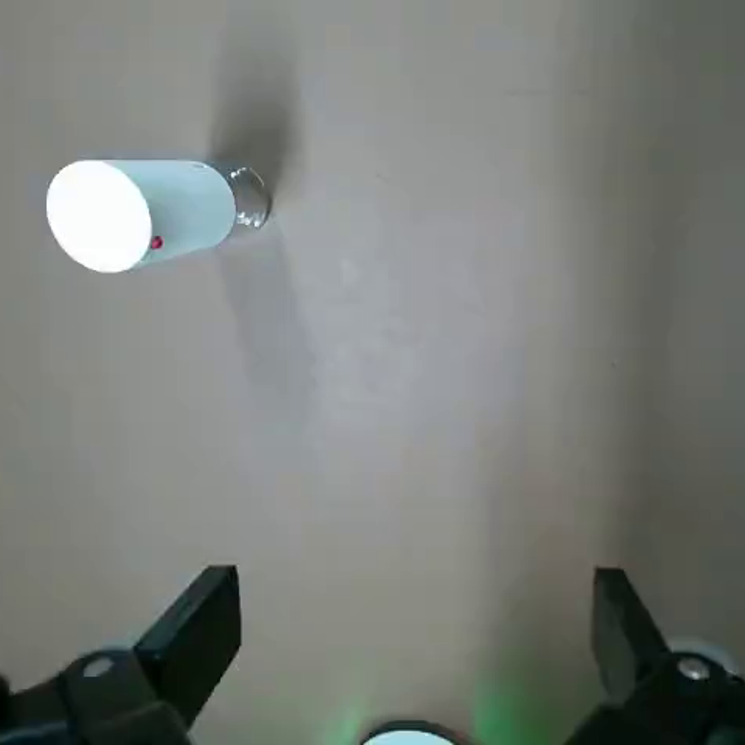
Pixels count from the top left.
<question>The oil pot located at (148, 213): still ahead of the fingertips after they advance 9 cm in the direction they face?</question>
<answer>Yes</answer>
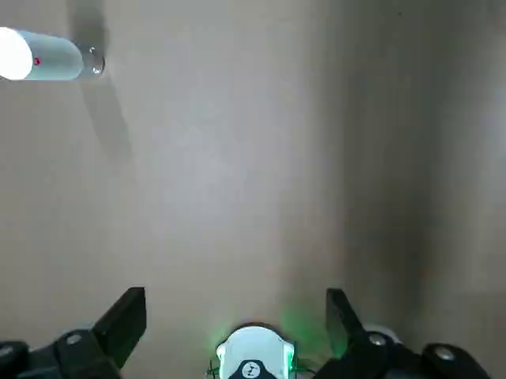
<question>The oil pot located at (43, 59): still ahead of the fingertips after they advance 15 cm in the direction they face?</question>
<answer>Yes</answer>
